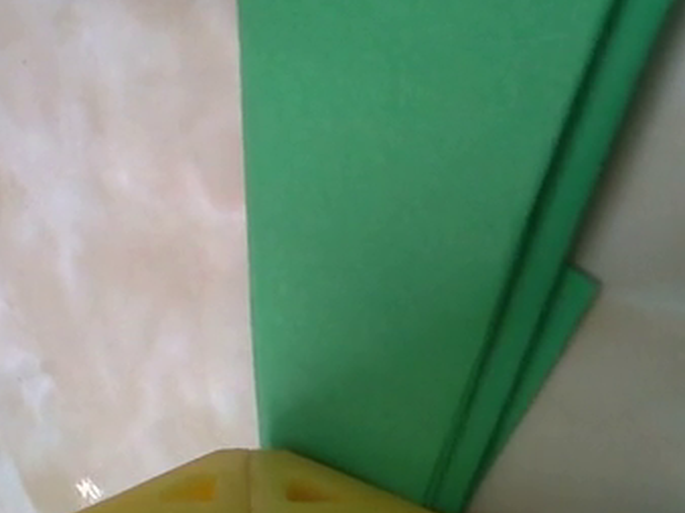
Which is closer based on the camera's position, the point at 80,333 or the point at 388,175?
the point at 388,175

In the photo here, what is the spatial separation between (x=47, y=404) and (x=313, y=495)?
0.079 meters

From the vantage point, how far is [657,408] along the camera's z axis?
0.064 m

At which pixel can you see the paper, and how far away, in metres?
(454,61), 0.064 metres

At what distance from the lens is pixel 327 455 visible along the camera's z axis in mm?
88

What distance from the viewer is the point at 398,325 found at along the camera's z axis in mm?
76

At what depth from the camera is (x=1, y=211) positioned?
5.51 inches

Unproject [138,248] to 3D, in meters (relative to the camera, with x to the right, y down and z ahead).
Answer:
(-0.029, -0.001, 0.110)

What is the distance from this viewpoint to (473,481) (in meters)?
0.077

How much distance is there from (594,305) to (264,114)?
0.037 metres

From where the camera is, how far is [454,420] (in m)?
0.075

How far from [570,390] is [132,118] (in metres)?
0.066

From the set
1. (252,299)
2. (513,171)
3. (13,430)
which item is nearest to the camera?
(513,171)

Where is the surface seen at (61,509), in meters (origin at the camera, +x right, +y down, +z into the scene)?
(-0.052, 0.047, 0.147)

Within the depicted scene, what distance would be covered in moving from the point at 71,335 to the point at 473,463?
0.255ft

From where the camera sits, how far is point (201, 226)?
0.099 m

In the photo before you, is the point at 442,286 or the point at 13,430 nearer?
the point at 442,286

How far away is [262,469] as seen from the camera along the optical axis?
0.085 meters
